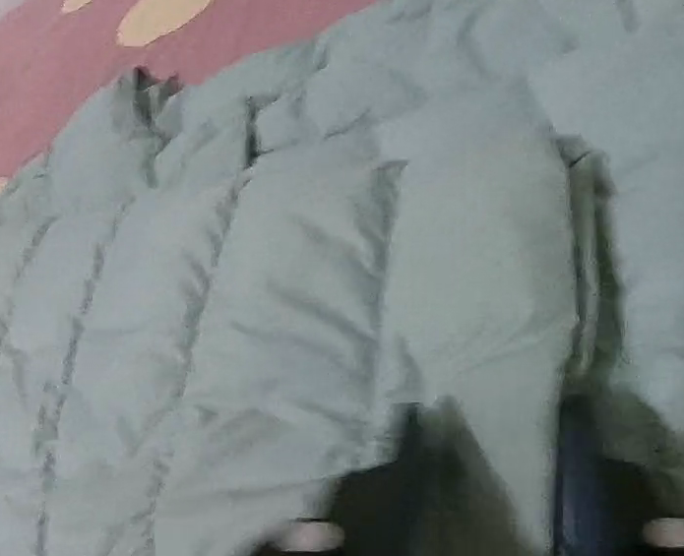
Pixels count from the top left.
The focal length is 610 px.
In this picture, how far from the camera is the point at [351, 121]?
20.7 cm
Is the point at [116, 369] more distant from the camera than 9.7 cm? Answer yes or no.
yes
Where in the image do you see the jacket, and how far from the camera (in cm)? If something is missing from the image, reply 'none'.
[212, 322], 18.8 cm
